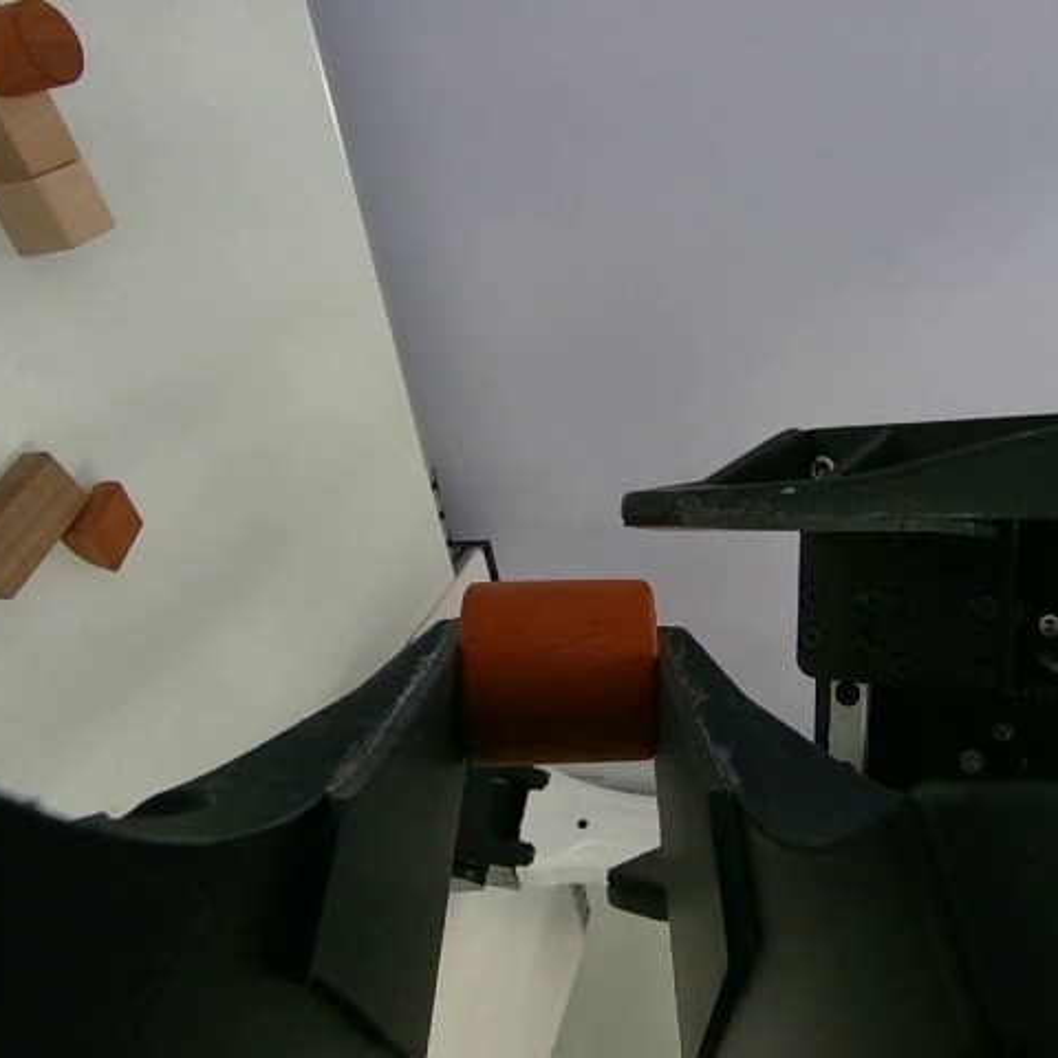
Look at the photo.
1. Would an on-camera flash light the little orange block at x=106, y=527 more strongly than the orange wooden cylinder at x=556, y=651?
No.
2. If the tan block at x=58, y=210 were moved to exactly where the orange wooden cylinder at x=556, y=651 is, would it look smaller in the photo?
No.
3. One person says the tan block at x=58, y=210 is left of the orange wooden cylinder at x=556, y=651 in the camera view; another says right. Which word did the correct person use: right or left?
Left.
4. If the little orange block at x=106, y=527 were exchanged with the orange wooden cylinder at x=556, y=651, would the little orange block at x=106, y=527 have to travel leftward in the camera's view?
No.
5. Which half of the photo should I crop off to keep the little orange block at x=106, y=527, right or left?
Right.
